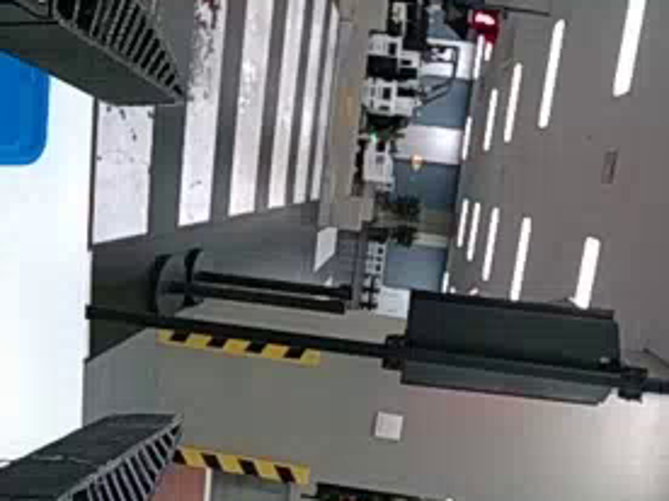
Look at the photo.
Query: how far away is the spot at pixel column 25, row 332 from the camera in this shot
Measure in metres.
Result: 0.510 m
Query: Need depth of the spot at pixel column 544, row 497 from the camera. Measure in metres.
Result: 2.362 m
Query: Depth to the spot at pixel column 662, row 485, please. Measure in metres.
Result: 2.275 m
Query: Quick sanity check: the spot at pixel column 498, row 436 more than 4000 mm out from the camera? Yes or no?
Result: no
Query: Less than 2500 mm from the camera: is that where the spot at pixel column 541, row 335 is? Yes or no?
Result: yes
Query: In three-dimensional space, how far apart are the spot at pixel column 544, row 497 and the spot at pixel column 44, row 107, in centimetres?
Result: 262.0 cm
